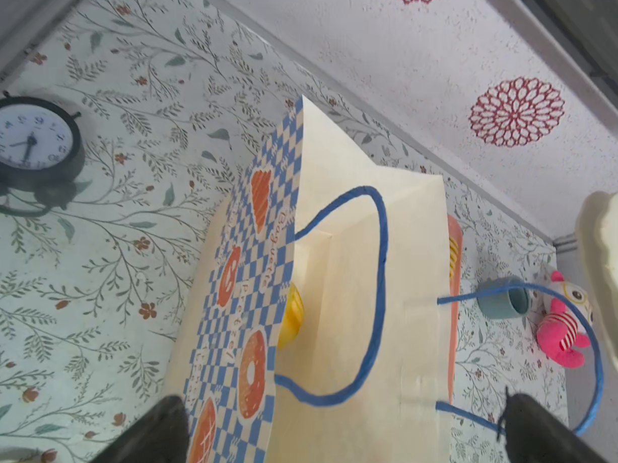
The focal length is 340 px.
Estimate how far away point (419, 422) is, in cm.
25.4
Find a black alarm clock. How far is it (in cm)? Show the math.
Pixel: (24, 134)
Edge pixels: (17, 216), (33, 98)
Span in pixels = sqrt((33 - 17)**2 + (216 - 98)**2) = 119 px
Real span ~ 11.9 cm
Depth = focal length * real span / span in pixels = 340 * 11.9 / 119 = 34.0 cm
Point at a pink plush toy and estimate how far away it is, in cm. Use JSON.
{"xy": [558, 331], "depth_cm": 72.2}
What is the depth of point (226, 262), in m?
0.314
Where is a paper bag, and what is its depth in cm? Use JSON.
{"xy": [366, 451], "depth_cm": 28.0}
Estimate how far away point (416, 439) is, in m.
0.250
